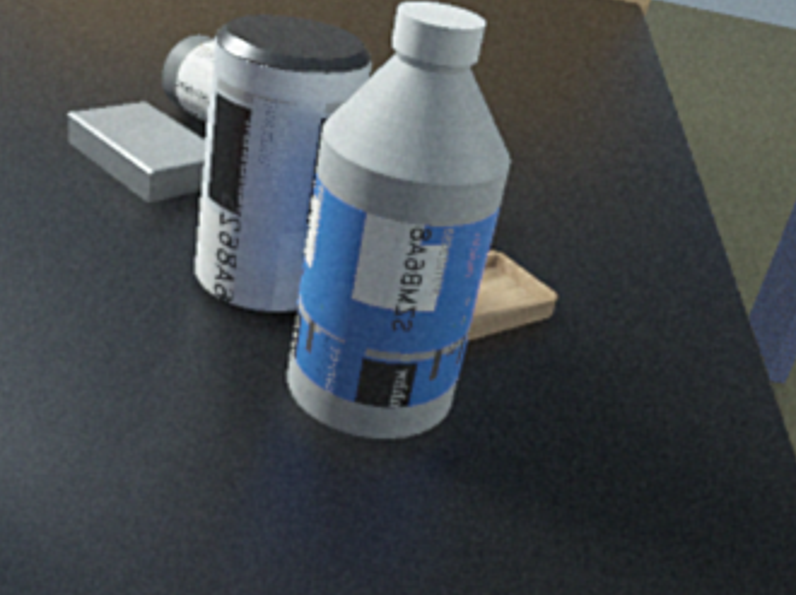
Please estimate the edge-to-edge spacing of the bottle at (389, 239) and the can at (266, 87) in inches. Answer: about 0.7 inches
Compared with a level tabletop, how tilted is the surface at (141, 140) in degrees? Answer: about 0°
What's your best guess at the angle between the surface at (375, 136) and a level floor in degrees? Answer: about 55°
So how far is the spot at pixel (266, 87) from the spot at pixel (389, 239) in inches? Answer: about 3.6 inches
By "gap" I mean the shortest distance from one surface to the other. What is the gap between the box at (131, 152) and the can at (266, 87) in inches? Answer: about 2.3 inches
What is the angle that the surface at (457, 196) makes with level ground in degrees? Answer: about 89°
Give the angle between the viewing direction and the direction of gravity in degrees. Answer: about 59°
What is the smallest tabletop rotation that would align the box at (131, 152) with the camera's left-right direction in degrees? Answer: about 45°
